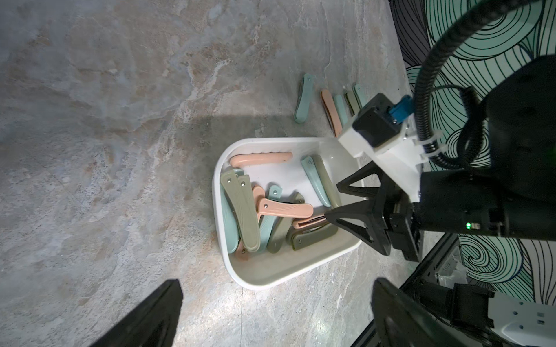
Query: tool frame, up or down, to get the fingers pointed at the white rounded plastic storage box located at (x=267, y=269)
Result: The gripper should go down.
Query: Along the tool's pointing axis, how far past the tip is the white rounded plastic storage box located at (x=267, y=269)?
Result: Something like 4.4 in.
